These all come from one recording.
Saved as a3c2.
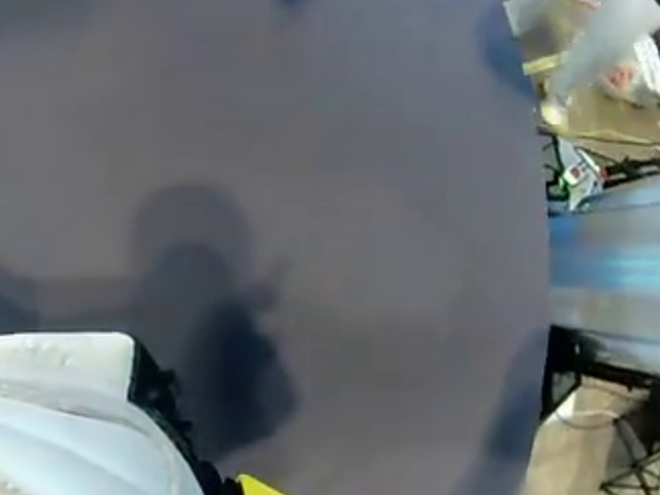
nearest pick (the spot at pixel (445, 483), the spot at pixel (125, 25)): the spot at pixel (125, 25)
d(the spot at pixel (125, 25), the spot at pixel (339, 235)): 28.6 cm
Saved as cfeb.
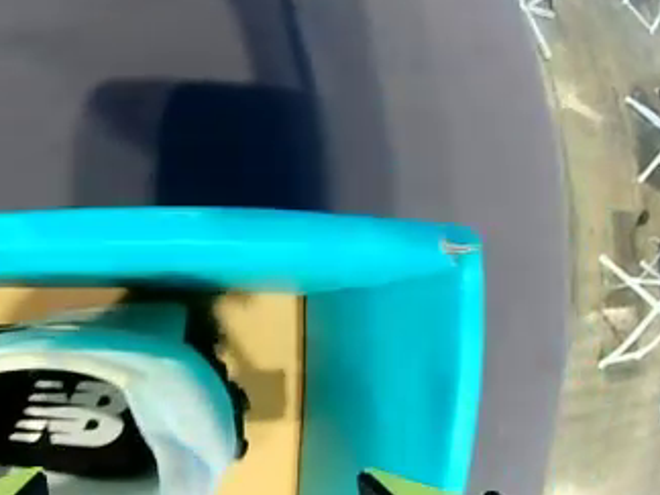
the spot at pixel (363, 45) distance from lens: 27.2 cm
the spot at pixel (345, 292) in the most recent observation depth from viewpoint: 18.4 cm
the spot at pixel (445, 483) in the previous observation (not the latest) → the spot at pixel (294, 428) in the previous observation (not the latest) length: 19.6 cm
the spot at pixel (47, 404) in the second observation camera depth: 14.6 cm
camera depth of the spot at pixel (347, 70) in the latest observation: 26.4 cm
